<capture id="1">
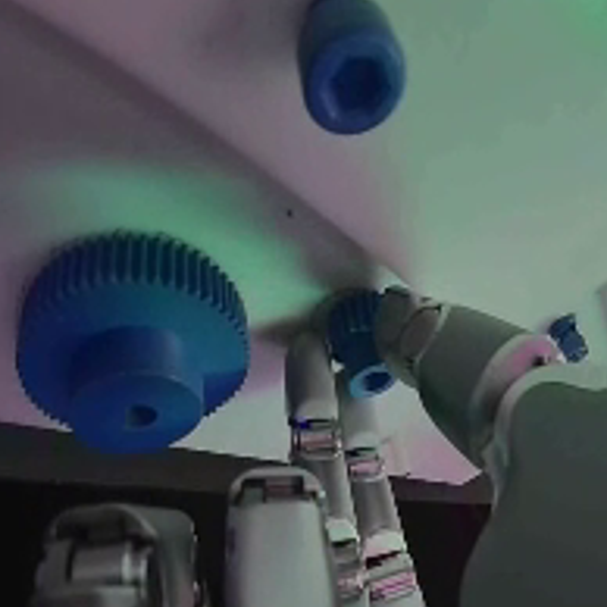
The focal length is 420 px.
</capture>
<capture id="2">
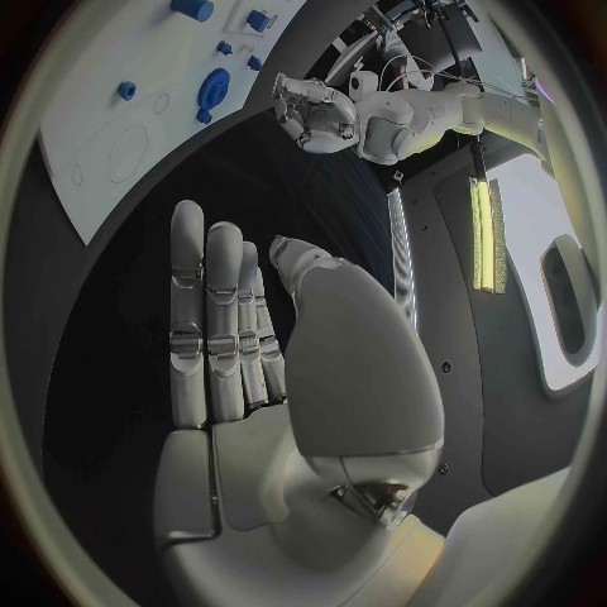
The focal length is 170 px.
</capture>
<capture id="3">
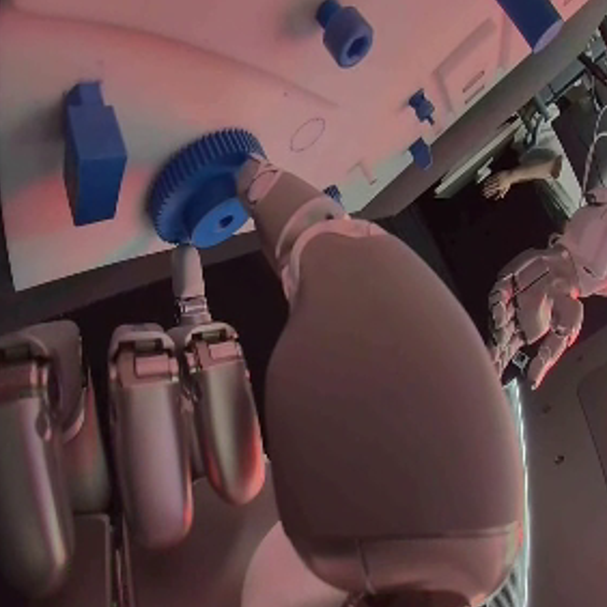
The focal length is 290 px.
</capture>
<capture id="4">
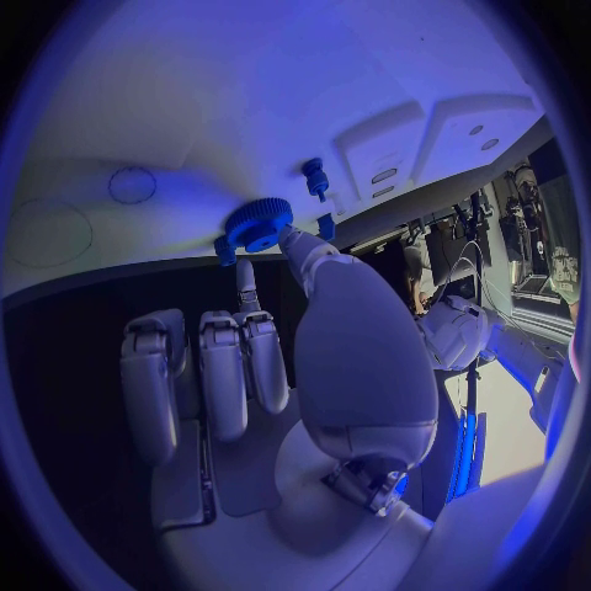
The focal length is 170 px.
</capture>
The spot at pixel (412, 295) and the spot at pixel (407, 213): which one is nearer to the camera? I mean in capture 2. the spot at pixel (412, 295)
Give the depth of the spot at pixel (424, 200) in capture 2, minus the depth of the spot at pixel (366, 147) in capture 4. 164.7cm
